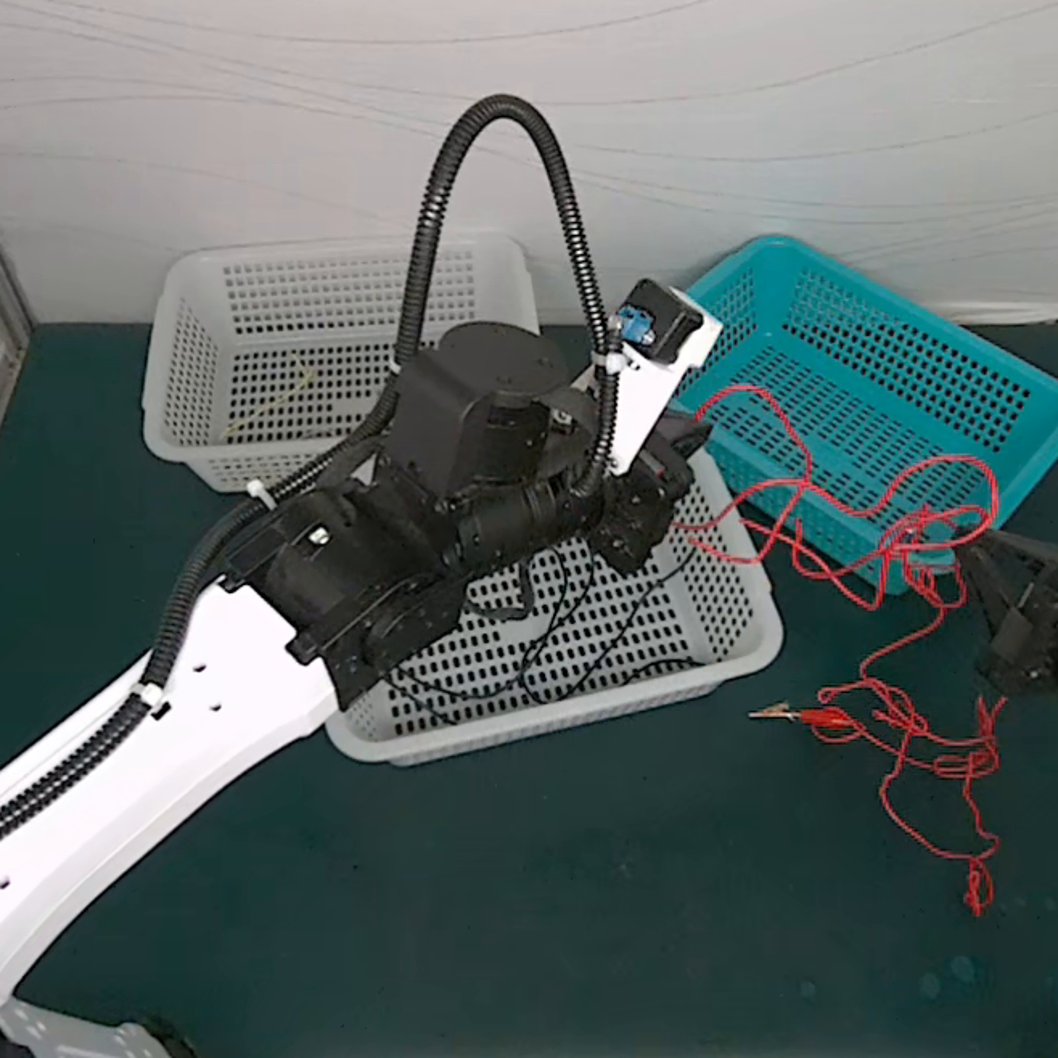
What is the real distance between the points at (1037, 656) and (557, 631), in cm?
46.9
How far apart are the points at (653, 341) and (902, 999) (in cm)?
55.3
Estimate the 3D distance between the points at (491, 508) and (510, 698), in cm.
45.6
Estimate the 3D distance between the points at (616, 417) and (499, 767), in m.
0.46
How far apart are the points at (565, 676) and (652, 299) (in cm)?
49.4
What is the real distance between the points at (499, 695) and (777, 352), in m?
0.49
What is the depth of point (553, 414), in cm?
50.5
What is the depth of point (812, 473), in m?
1.13
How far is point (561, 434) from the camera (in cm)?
51.9
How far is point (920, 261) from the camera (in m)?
1.21
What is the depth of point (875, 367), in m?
1.18
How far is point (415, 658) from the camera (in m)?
0.51
